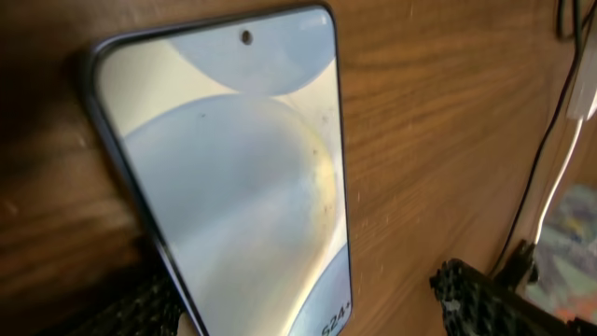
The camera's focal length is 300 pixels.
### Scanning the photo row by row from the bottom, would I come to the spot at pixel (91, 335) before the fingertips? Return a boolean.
True

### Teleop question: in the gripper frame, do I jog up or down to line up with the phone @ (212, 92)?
Up

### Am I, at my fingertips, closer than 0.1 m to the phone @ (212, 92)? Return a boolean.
True

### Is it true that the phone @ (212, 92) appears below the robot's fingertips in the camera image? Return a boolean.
False

